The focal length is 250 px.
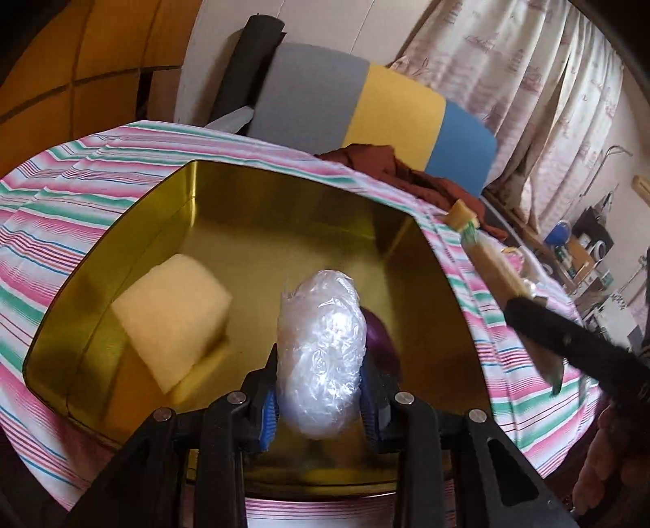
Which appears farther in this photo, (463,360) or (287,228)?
(287,228)

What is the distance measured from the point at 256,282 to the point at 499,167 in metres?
1.520

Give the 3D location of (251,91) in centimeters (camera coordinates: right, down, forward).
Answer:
(-28.0, -80.3, 78.4)

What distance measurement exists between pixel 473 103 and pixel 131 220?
1.503 m

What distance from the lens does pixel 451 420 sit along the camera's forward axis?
0.067 meters

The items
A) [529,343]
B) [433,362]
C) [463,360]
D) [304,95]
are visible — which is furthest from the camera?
[304,95]

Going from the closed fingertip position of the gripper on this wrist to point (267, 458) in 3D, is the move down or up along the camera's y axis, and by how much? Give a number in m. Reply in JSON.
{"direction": "down", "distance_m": 0.064}

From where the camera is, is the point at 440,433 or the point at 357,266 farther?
the point at 357,266

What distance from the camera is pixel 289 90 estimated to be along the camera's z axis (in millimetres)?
743

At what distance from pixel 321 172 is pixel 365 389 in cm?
39.4

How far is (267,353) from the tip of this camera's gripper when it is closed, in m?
0.052

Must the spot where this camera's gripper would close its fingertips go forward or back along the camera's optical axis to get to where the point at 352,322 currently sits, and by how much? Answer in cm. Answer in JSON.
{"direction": "back", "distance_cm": 3.1}

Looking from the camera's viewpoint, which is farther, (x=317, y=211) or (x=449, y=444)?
(x=317, y=211)

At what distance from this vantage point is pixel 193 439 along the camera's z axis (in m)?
0.060

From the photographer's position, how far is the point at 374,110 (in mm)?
795

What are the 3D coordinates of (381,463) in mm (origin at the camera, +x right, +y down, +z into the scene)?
(41, 116, 128)

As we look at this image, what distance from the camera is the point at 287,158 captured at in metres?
0.416

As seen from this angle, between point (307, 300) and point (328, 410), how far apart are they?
0.144 feet

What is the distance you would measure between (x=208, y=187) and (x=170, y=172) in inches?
4.12

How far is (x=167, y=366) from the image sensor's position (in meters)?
0.105

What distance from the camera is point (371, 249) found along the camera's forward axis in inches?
11.54

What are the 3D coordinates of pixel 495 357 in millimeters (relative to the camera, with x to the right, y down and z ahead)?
(199, 82, 221)

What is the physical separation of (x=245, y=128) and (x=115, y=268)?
2.986 ft

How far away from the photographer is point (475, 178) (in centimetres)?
97.1

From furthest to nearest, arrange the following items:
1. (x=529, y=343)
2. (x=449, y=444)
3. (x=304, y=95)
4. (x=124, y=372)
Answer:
(x=304, y=95), (x=124, y=372), (x=529, y=343), (x=449, y=444)

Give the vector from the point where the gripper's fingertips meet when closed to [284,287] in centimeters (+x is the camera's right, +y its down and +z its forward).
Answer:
(-2.9, -3.2, 8.0)

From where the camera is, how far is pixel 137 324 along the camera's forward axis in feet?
0.345
